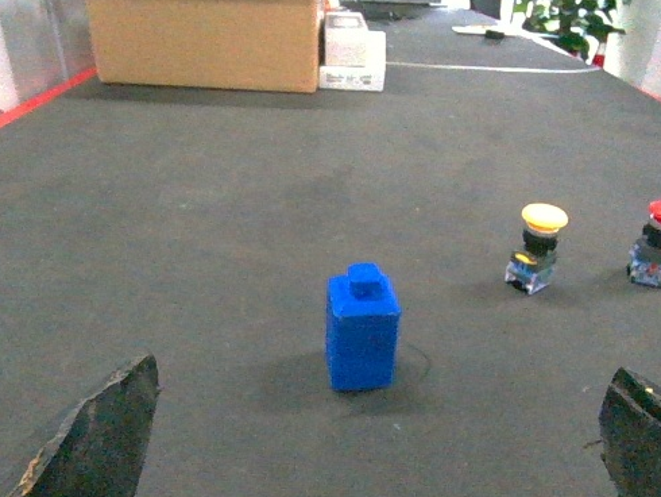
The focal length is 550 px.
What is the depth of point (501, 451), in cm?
36.1
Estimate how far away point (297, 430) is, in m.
0.372
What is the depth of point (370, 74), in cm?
116.5
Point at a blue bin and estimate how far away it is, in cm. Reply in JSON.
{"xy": [363, 319], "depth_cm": 36.8}
